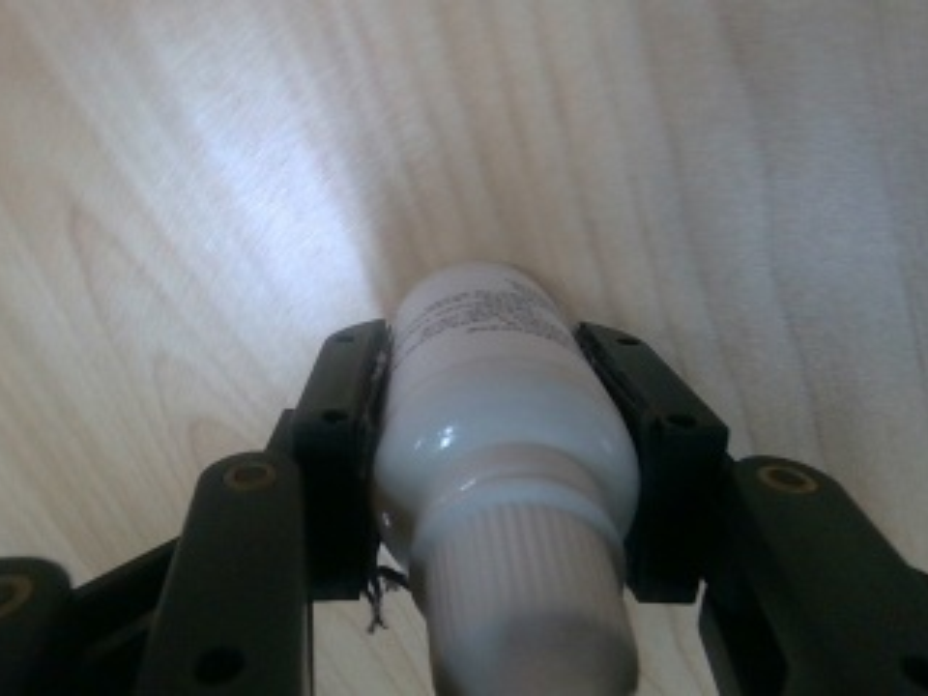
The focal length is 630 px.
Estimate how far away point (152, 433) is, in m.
0.132
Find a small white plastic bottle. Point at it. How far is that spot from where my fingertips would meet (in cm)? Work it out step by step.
Where the fingertips would meet: at (466, 384), depth ≈ 11.2 cm
Small white plastic bottle: at (506, 456), depth ≈ 6.6 cm
Forward = object depth - fingertip depth = 6.6 - 11.2 = -4.6 cm
Right of the fingertips ≈ 0.1 cm
Down from the fingertips ≈ 0.5 cm
Total distance = √(forward² + right² + down²) = √((-4.6)² + 0.1² + 0.5²) = 4.6 cm
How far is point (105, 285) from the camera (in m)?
0.120
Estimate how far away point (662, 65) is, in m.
0.099
